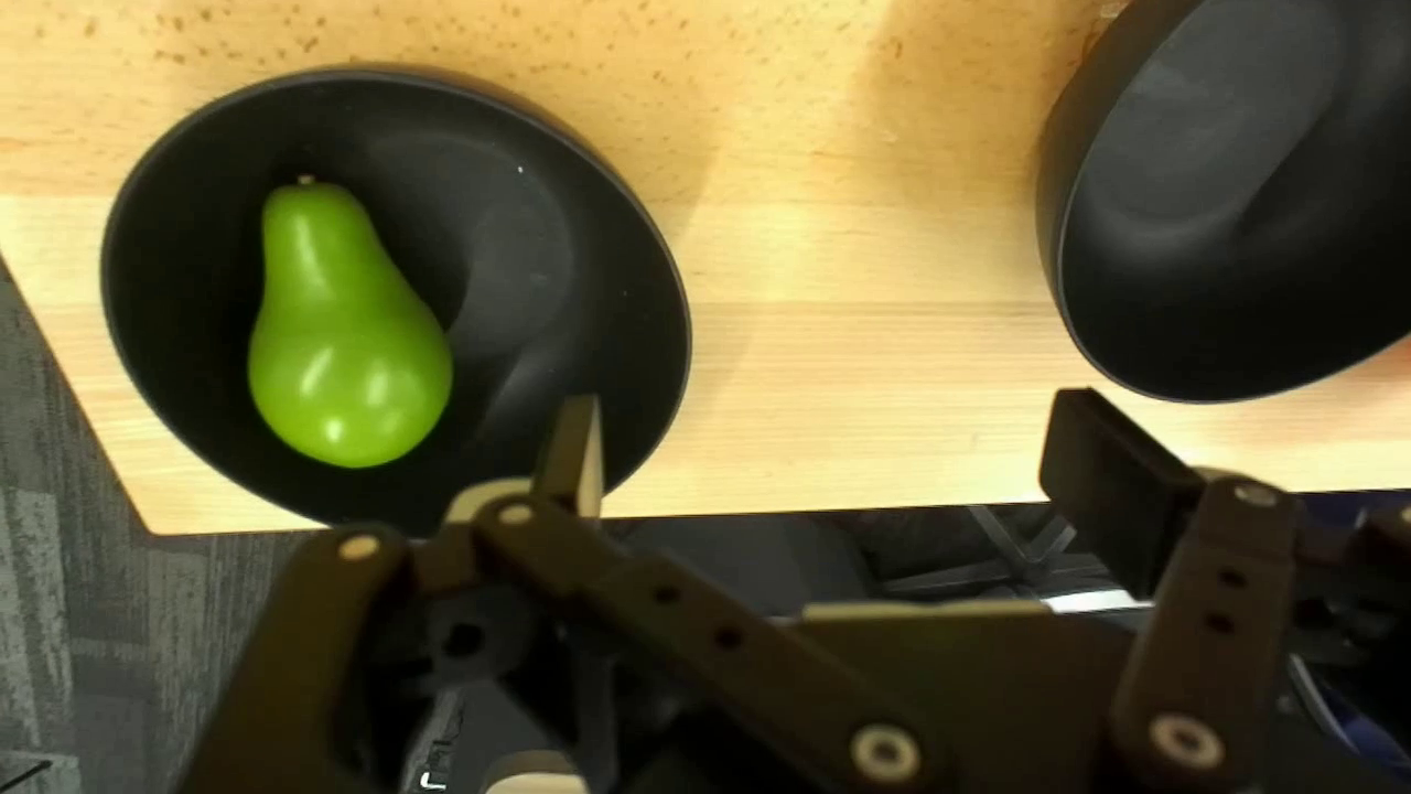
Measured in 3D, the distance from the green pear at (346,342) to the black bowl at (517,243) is 6.7 centimeters.
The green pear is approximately 6.0 centimeters in width.
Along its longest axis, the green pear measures 8.5 centimeters.
